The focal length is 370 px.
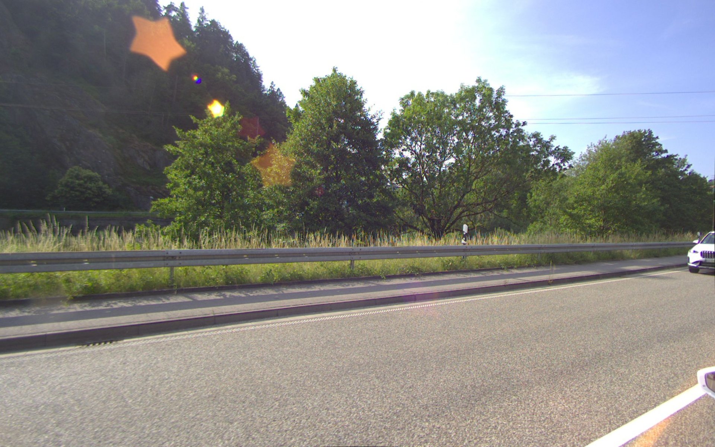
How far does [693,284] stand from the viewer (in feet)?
32.8

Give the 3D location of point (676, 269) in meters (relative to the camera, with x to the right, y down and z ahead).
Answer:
(11.99, 1.57, 13.91)

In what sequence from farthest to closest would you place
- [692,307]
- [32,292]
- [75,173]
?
[75,173], [692,307], [32,292]

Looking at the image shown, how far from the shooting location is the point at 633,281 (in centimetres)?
1052

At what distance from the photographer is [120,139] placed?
78.1 m

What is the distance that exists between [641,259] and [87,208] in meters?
72.2

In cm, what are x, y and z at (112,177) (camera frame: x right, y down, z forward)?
(-4882, -919, 7230)

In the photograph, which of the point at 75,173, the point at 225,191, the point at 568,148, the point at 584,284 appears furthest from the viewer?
the point at 75,173

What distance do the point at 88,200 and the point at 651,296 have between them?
80.4 meters

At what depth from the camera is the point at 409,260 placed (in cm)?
1033

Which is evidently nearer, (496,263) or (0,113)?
(496,263)

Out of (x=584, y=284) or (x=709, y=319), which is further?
(x=584, y=284)

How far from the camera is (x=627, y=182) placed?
2832 cm

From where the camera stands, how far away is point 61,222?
190 ft

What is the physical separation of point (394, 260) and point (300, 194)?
30.7ft

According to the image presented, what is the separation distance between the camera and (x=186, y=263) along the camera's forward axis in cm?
702

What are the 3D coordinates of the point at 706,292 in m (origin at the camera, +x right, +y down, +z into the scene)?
(8.39, 1.54, 8.90)

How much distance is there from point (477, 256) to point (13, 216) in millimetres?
70700

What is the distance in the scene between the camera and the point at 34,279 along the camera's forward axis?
235 inches

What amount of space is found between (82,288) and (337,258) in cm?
506

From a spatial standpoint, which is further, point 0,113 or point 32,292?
point 0,113

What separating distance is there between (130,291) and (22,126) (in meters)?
92.4

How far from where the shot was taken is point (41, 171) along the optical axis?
70625 mm
